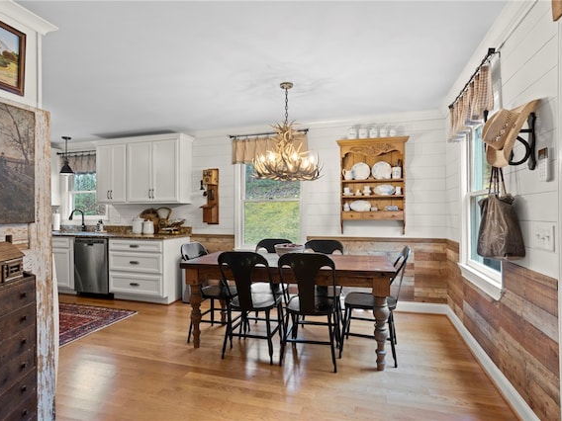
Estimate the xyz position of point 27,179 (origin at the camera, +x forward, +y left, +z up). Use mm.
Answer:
(1875, 1451, 178)

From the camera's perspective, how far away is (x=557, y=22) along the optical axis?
156 centimetres

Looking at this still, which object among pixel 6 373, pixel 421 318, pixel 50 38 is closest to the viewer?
pixel 6 373

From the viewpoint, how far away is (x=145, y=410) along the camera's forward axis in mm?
2097

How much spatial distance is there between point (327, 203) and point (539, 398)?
294 cm

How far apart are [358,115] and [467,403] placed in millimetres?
3207

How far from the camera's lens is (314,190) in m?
4.44

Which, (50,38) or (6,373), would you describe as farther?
(50,38)

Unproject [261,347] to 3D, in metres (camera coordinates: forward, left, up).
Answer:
(3.05, 0.18, -1.27)

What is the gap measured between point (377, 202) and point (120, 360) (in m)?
3.25

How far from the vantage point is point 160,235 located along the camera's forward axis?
4.57m

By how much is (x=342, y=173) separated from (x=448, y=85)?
4.97 ft

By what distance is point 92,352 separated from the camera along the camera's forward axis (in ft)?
9.67

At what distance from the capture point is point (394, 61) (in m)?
2.72

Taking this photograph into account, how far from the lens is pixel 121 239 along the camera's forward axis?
4552 mm

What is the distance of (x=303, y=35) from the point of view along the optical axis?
230 centimetres

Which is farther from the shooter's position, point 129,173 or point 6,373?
point 129,173

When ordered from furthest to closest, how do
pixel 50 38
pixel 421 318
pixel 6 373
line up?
pixel 421 318
pixel 50 38
pixel 6 373

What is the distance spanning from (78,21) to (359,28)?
184 cm

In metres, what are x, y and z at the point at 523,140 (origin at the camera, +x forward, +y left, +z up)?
(1.82, -1.35, 0.39)

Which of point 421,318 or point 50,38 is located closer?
point 50,38

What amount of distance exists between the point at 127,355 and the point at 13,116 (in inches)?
82.6

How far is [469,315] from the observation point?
3036 mm
